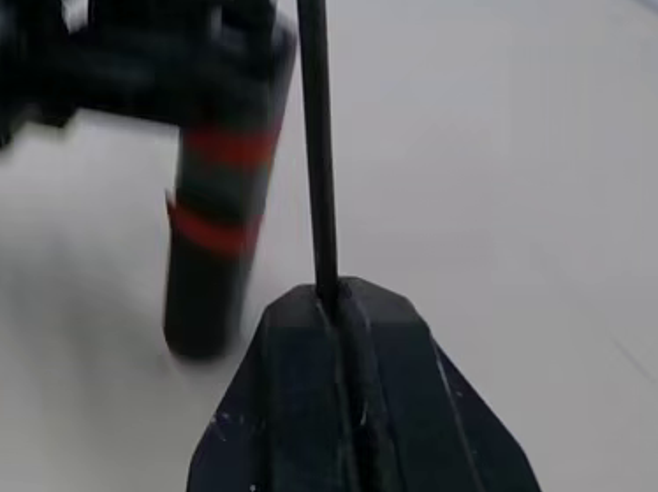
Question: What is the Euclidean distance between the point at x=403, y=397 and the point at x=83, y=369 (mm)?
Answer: Approximately 244 mm

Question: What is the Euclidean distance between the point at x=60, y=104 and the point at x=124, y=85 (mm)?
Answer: Approximately 23 mm

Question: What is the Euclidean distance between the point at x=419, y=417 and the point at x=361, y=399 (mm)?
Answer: Approximately 7 mm

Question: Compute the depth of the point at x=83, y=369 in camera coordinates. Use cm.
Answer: Approximately 28.3 cm

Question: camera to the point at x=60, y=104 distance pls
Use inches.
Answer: Approximately 8.0 in

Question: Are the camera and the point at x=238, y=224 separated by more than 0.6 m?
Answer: No

